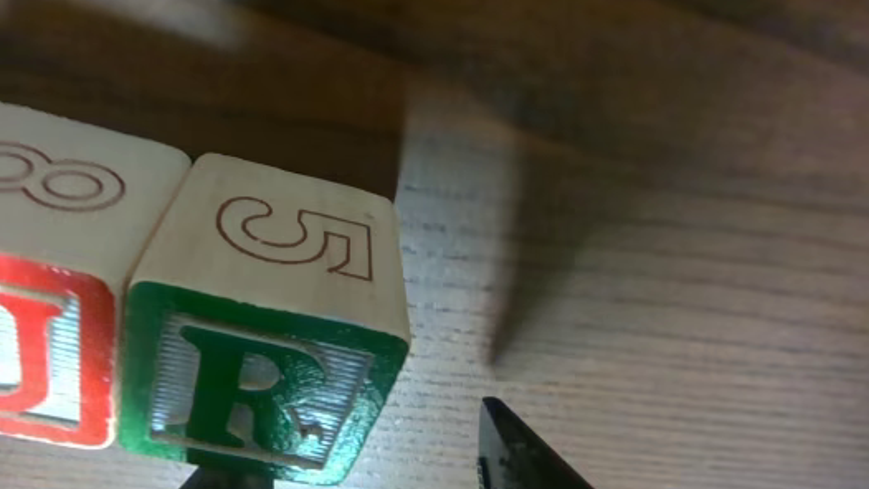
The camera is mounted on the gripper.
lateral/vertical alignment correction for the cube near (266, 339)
Shift 9 mm left and 39 mm up.
